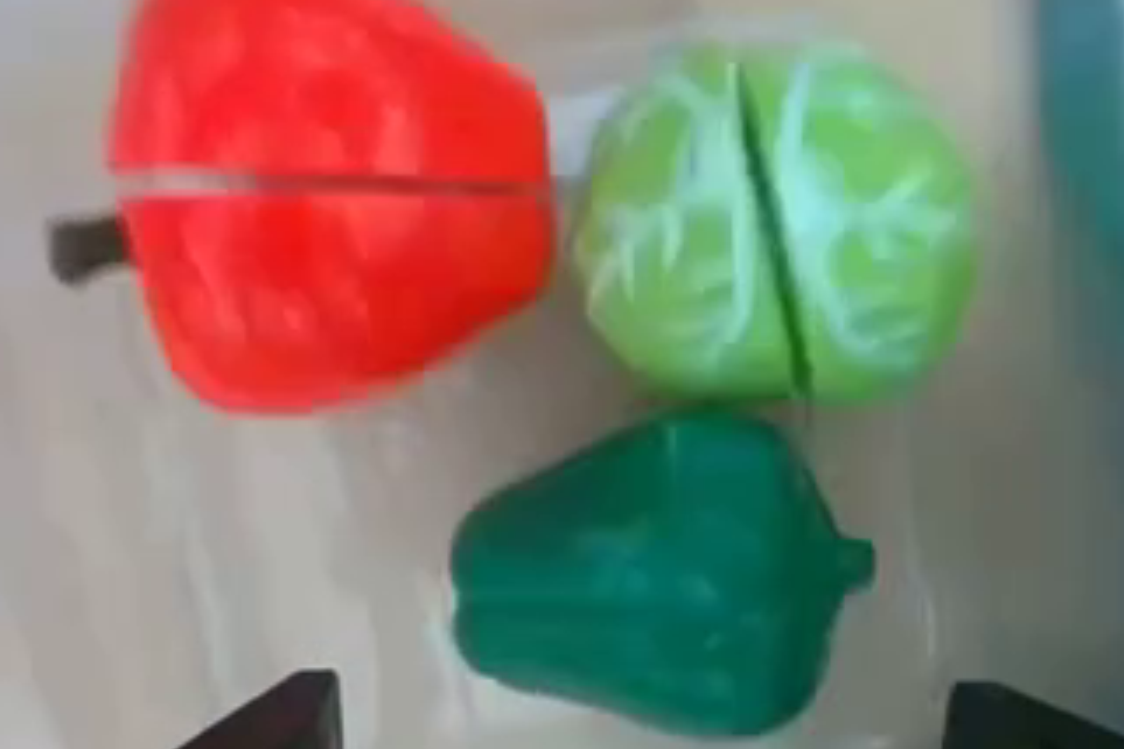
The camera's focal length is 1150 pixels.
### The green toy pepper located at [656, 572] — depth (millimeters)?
146 millimeters

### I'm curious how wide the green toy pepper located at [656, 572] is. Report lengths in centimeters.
5.1 centimeters

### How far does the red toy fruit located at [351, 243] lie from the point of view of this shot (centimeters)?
13.6 centimeters

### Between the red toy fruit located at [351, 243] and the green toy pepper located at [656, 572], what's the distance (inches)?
2.2 inches

